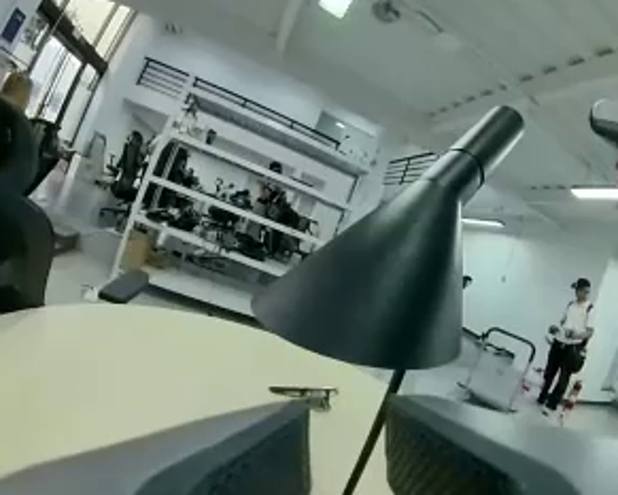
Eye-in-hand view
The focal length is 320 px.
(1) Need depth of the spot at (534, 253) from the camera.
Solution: Approximately 14.9 ft.
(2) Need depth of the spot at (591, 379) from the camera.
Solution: Approximately 12.7 ft.
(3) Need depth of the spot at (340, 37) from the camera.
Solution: Approximately 9.3 ft.
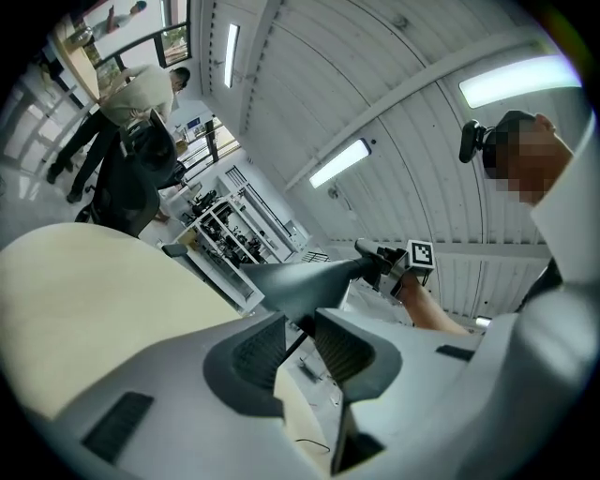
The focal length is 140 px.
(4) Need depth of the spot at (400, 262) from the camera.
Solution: Approximately 1.0 ft.
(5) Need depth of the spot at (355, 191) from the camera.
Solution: Approximately 7.5 ft.
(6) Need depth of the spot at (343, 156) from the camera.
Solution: Approximately 5.0 ft.
